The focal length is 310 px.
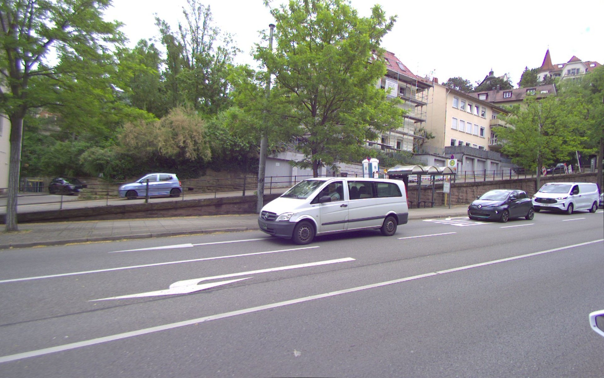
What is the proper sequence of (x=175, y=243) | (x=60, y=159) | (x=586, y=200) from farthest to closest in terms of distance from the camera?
(x=60, y=159)
(x=586, y=200)
(x=175, y=243)

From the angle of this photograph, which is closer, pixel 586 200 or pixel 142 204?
pixel 142 204

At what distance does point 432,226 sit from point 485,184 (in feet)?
60.8

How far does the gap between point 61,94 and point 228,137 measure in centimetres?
1246

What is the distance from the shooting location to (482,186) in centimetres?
2681

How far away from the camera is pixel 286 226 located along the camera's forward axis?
8.65m

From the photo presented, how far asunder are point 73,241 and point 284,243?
5.72 m

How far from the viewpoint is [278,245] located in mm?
8059

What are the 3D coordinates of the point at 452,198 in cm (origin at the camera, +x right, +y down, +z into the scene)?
(1169, 52, 2452)

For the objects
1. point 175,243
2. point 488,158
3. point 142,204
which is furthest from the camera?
point 488,158

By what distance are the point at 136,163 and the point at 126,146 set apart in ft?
4.67

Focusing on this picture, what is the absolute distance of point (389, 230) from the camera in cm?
1057

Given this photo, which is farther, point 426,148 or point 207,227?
point 426,148

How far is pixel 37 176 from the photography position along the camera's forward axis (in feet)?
118

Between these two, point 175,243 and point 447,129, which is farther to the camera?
point 447,129

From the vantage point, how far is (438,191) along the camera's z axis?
23.7 metres

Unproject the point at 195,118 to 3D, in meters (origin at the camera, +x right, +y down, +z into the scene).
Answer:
(-7.54, -4.81, 21.49)

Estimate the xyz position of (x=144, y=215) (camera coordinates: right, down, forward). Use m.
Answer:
(-6.65, 0.99, 12.90)

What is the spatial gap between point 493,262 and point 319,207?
438cm

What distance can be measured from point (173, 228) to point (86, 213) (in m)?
4.89

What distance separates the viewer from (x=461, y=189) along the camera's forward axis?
2521 centimetres

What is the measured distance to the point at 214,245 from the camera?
26.5 ft

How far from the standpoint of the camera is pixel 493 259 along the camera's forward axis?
6.95m
